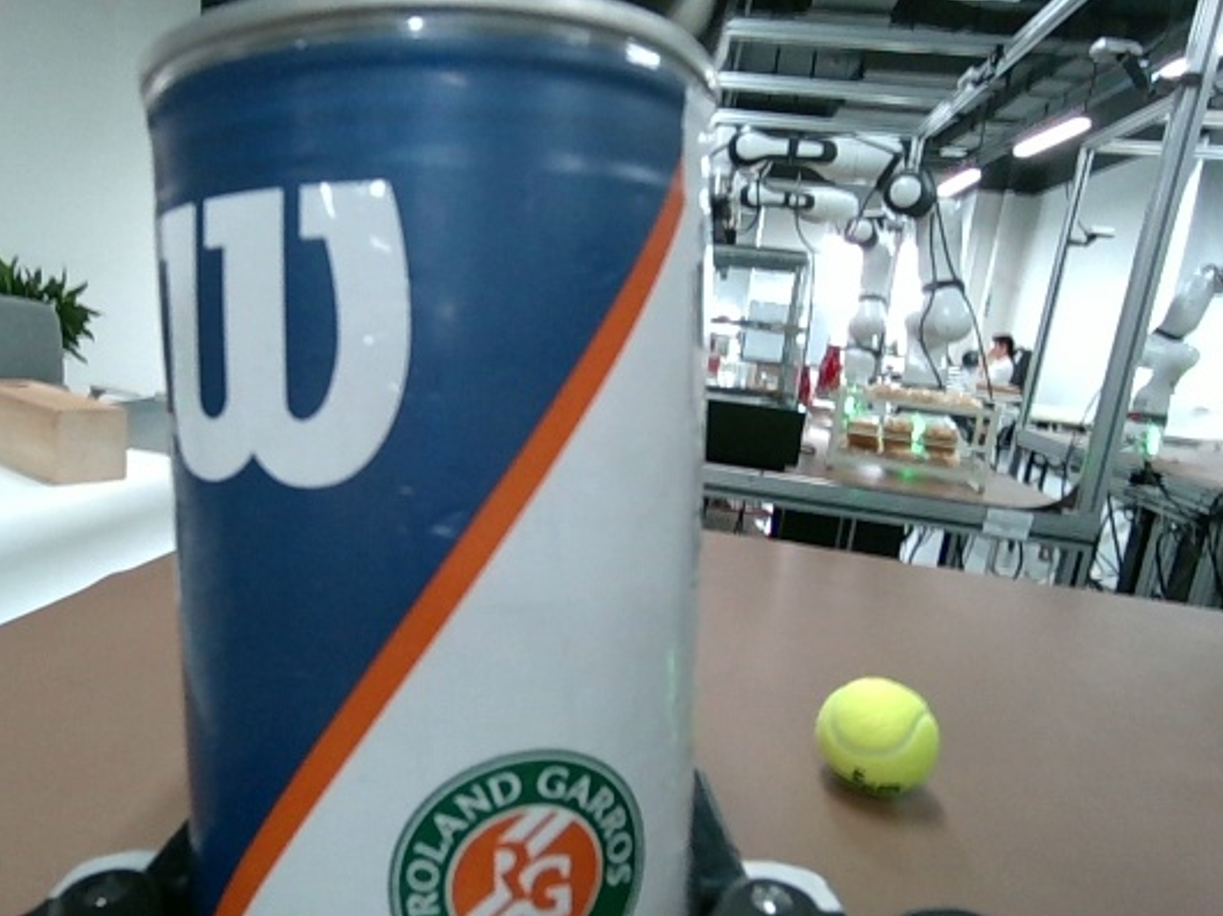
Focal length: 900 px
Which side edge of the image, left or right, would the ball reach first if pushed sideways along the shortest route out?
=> Right
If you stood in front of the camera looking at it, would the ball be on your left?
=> Yes
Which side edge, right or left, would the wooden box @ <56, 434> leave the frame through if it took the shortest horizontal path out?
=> Left
